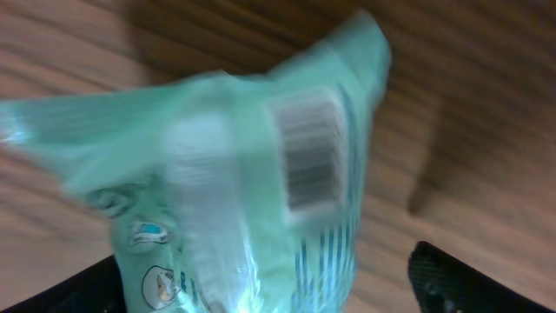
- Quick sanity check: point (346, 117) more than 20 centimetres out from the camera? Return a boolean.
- False
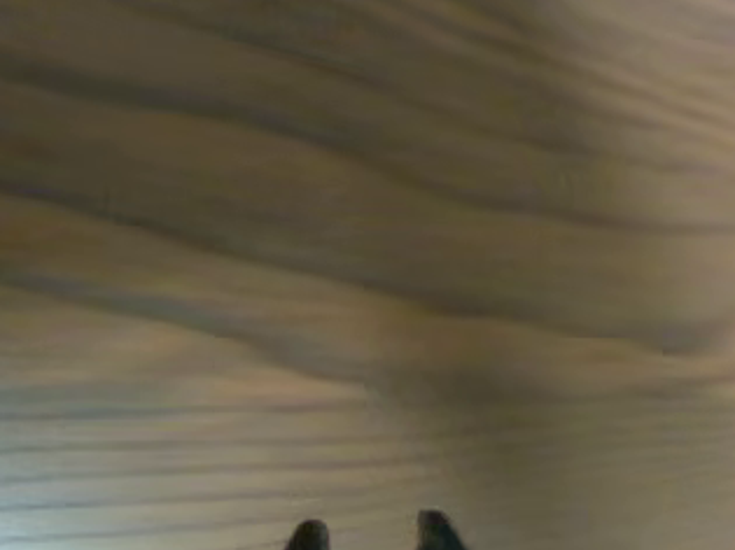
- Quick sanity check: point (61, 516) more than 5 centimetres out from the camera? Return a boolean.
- True
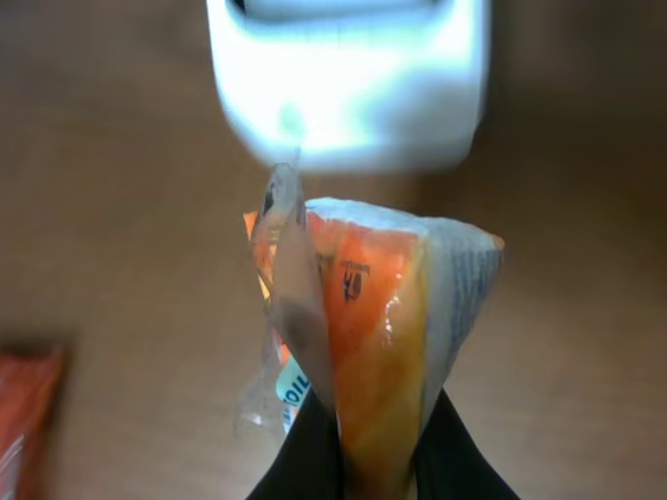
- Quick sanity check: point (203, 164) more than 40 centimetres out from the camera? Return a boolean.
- False
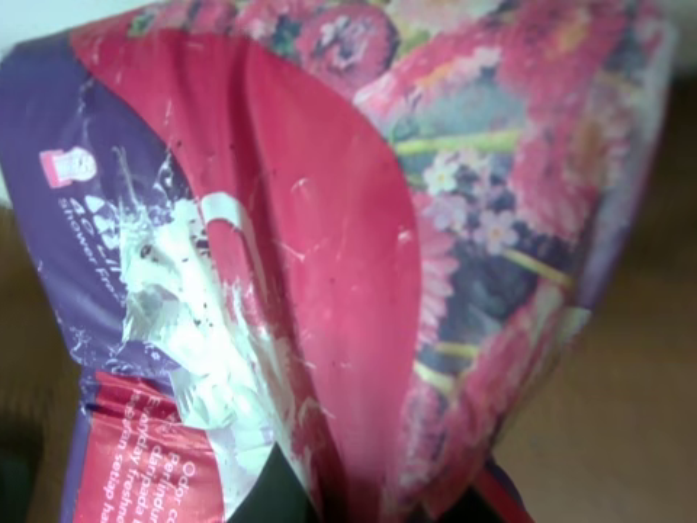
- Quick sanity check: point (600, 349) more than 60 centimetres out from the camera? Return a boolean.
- False
